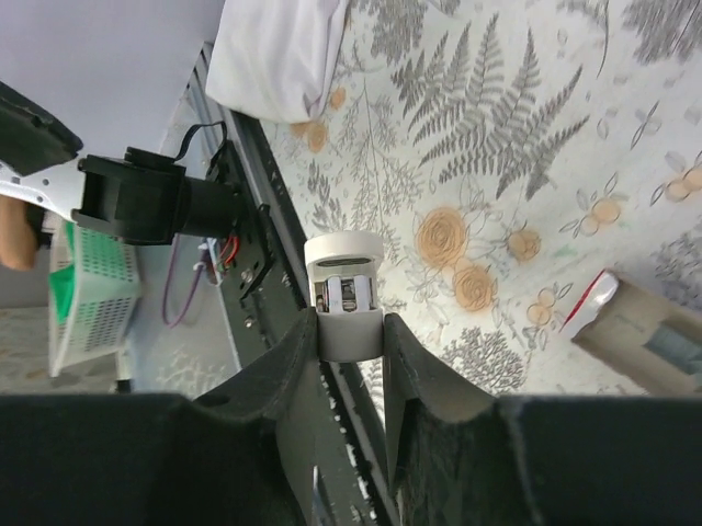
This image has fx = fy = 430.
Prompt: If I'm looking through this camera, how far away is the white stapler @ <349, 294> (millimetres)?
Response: Approx. 140 mm

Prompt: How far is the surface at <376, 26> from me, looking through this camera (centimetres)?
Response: Approx. 34.1 cm

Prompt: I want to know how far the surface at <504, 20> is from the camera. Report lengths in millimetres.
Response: Approx. 255 mm

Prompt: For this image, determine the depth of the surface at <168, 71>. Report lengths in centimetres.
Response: Approx. 64.3 cm

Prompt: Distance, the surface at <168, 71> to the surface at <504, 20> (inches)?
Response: Approx. 21.9 in

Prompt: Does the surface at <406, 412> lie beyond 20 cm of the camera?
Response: No

